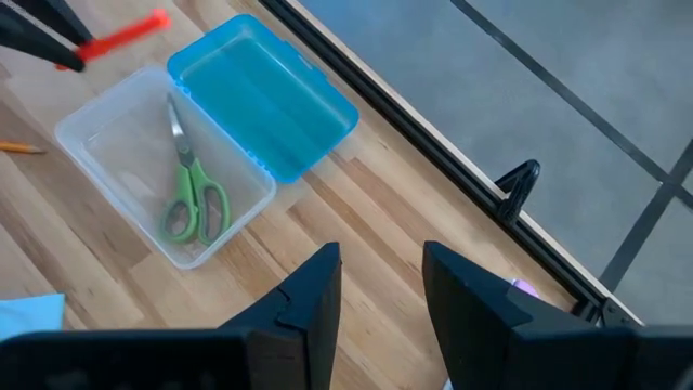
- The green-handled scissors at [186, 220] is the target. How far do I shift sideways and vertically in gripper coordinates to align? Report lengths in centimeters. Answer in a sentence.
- To center the green-handled scissors at [186, 220] on the tool axis, the gripper moves 19.4 cm left and 10.6 cm down.
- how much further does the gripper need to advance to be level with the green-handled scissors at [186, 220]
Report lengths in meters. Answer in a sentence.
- Measured along the approach axis, the fingertips are short of the green-handled scissors at [186, 220] by 0.257 m.
